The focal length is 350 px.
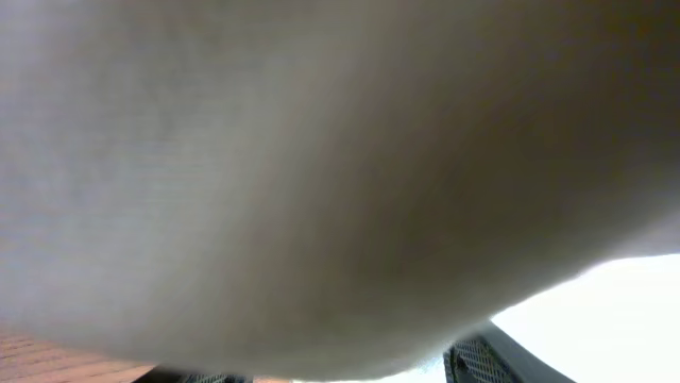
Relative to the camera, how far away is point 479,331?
0.072 metres
